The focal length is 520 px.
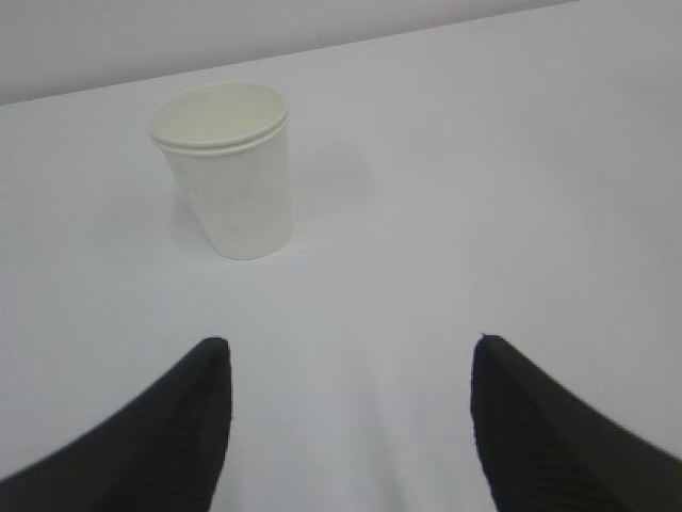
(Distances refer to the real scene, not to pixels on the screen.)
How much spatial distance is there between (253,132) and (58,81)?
1.233 feet

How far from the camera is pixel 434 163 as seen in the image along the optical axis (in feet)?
1.22

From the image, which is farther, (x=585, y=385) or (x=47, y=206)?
(x=47, y=206)

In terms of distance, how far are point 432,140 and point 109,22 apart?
13.27 inches

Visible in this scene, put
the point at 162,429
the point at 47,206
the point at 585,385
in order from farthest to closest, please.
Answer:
the point at 47,206 → the point at 585,385 → the point at 162,429

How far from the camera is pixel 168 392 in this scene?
0.297ft

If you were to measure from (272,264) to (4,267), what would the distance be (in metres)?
0.17

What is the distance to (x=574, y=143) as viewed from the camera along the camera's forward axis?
0.37m

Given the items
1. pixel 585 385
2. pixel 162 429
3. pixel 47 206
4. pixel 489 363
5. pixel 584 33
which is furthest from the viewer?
pixel 584 33

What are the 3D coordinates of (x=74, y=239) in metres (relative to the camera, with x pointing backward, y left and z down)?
(-0.347, 0.175, 0.000)

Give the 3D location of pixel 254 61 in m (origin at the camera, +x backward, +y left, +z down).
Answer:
(-0.537, 0.089, -0.181)

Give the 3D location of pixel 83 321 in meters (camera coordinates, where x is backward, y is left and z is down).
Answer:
(-0.291, 0.142, 0.046)

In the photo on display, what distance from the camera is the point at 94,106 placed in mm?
493

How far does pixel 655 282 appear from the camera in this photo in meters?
0.27

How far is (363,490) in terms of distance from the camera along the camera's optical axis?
20.9cm

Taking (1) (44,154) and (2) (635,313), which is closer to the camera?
(2) (635,313)

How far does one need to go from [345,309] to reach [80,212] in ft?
0.70

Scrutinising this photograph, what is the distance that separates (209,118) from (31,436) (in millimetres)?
184

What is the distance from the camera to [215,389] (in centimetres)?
10.5

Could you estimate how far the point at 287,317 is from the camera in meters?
0.28

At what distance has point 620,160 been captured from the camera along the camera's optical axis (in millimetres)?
354

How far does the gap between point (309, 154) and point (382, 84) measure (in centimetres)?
12.0

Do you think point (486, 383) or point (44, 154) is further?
point (44, 154)
